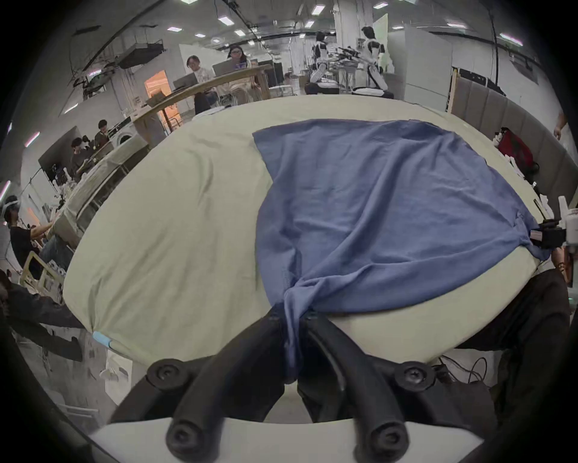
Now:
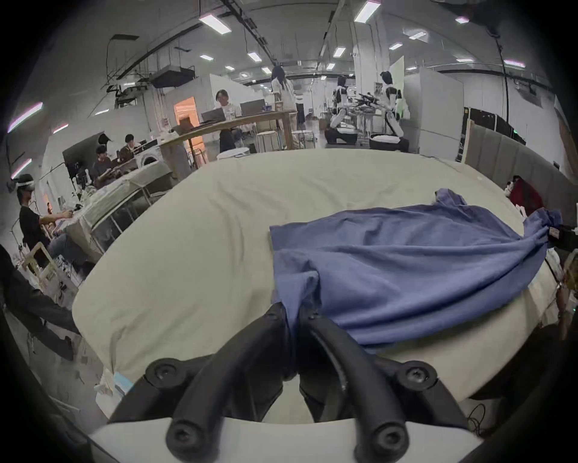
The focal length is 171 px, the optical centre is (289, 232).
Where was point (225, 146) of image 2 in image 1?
[200, 109]
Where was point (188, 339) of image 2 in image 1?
[156, 269]
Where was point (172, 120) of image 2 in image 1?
[144, 96]
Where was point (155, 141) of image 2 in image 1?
[129, 118]
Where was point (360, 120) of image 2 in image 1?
[342, 75]
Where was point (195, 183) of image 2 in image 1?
[170, 142]
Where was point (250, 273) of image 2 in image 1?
[220, 193]
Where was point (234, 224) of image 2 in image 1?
[207, 160]
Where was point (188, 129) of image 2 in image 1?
[161, 99]
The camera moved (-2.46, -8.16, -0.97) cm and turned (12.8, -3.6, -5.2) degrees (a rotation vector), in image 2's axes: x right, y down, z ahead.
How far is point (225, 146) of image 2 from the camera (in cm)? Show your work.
Match in image 1: (200, 109)
Lens distortion: too large to triangulate
Depth by eye ≈ 219.4 cm
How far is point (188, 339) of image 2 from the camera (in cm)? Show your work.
Match in image 1: (156, 269)
Lens distortion: too large to triangulate
Depth by eye ≈ 18.7 cm
